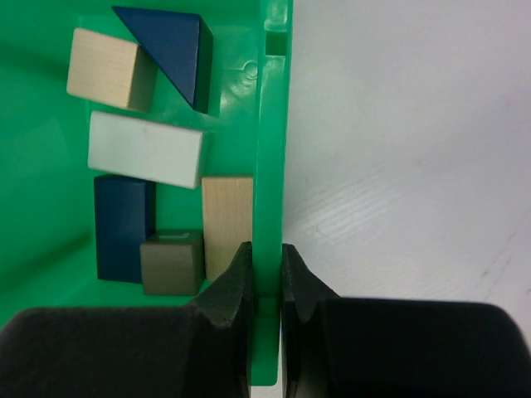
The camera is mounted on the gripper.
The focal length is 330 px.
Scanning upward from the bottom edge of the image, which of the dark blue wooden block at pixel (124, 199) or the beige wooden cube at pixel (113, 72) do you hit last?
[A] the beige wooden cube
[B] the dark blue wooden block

A

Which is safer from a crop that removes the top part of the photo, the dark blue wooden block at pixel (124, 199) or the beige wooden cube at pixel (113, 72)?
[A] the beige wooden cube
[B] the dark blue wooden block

B

